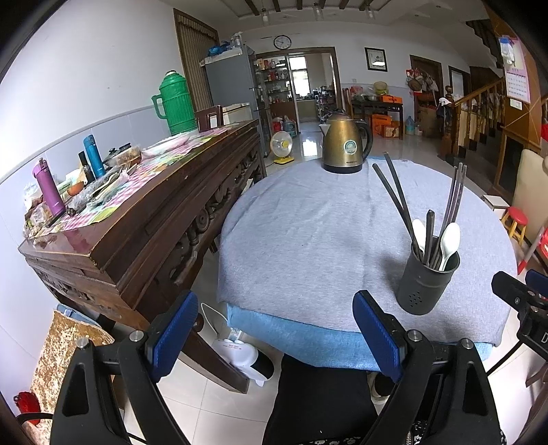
Please compute the straight-line distance between the green flask located at x=176, y=103 and the spot at x=275, y=388. Roughly 48.7 inches
Point to the long brown sideboard, then give the depth in inches. x=164, y=205, 13.3 inches
